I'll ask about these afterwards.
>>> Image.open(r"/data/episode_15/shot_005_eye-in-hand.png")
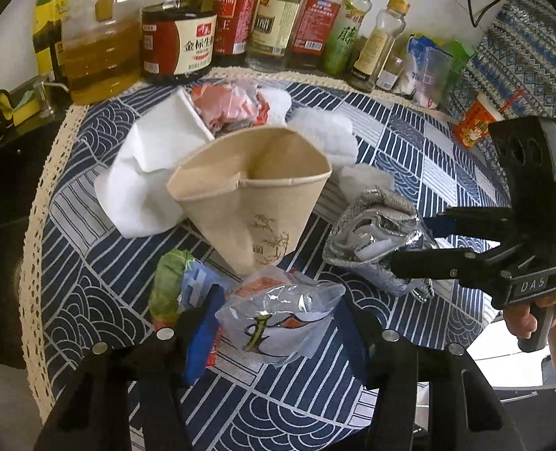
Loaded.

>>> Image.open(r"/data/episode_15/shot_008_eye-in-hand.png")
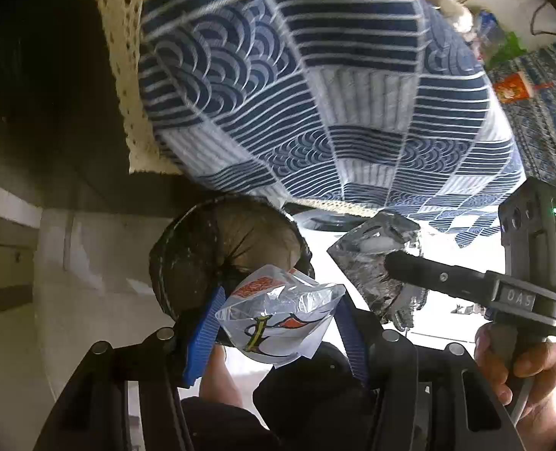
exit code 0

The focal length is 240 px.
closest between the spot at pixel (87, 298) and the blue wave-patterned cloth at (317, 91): The blue wave-patterned cloth at (317, 91)
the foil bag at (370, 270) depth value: 0.157 m
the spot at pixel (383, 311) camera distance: 0.158 m
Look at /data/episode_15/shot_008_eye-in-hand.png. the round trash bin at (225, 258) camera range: 0.467 m
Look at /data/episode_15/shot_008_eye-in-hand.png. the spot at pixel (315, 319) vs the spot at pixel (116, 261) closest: The spot at pixel (315, 319)
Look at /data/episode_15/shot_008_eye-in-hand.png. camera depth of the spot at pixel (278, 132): 0.191 m
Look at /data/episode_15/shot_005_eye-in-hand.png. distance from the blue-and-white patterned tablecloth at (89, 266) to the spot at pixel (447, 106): 0.814 m
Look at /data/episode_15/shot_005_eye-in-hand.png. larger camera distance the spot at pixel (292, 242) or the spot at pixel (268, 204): The spot at pixel (292, 242)
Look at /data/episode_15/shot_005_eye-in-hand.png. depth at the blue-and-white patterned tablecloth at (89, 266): 0.132 m
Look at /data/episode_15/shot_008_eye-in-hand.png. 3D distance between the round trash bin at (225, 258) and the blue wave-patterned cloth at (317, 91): 0.383 m
